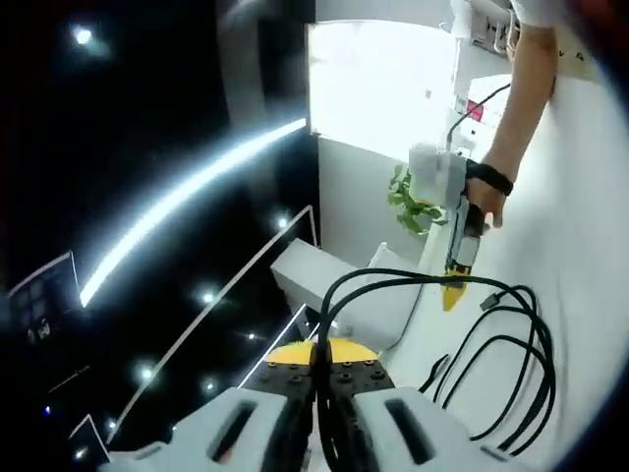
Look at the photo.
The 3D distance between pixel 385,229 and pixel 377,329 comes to 293 cm.
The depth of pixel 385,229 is 342 cm.
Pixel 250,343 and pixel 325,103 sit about 482 cm from each other.
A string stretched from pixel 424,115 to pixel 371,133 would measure 77 cm.
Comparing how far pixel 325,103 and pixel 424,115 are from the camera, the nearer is pixel 424,115.
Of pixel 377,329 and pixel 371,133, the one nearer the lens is pixel 377,329.
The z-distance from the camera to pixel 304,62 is 210 cm.
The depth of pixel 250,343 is 404 cm.
